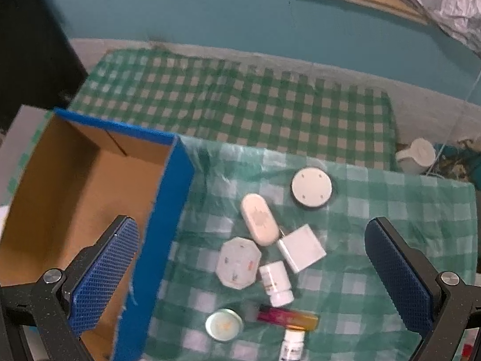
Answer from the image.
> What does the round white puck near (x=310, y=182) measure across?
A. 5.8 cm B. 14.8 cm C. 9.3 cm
A.
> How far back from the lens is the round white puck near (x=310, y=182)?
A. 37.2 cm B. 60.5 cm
A.
